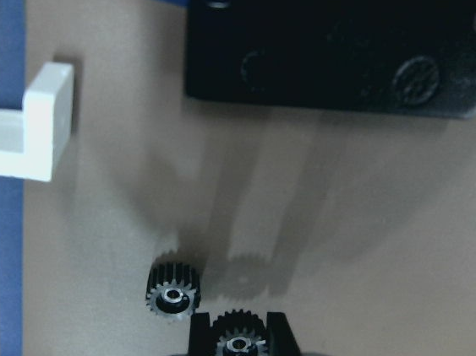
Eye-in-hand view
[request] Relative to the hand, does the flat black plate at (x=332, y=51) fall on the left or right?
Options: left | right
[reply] right
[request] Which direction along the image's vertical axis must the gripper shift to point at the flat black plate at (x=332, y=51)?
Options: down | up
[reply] up
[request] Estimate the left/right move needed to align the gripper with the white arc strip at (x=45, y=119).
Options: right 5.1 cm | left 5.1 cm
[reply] left 5.1 cm
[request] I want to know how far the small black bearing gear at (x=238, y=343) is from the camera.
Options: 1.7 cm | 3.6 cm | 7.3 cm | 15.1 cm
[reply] 15.1 cm
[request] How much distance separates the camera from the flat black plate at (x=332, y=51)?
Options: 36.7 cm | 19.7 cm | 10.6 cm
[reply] 10.6 cm
